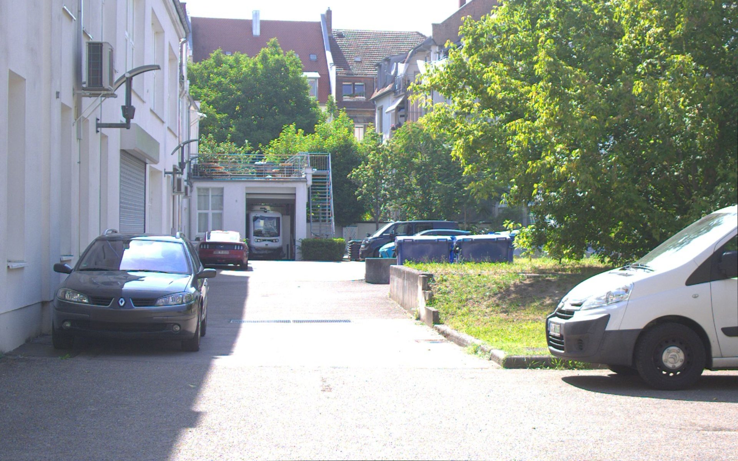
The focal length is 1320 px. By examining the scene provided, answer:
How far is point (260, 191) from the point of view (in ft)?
214

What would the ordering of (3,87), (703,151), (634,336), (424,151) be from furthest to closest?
(424,151)
(703,151)
(3,87)
(634,336)

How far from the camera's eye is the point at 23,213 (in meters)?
16.3

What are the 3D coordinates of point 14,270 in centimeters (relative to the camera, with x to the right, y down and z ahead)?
(-400, 50, 1498)

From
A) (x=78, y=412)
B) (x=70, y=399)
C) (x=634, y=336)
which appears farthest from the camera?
(x=634, y=336)

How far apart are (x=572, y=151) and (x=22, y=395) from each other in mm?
11972

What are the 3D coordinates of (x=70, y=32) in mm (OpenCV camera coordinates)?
(-4080, -2639, 18124)

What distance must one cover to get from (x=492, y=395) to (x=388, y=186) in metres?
59.6

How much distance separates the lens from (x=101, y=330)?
1542 centimetres

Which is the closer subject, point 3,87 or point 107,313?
point 3,87

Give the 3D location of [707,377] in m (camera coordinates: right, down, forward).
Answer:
(3.26, 1.44, 12.61)

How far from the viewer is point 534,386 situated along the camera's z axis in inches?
510

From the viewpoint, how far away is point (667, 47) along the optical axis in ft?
73.5

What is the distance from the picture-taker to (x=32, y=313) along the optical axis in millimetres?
16261

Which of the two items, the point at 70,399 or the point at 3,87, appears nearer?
the point at 70,399

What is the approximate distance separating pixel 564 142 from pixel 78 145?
7.51 meters

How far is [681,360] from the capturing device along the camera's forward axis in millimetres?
12609

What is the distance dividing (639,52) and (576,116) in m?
3.99

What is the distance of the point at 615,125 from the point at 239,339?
24.7 ft

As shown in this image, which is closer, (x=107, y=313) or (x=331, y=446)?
(x=331, y=446)

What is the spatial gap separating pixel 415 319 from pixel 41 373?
1044 cm

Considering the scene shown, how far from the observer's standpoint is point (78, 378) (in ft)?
42.1

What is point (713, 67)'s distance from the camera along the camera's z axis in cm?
2130
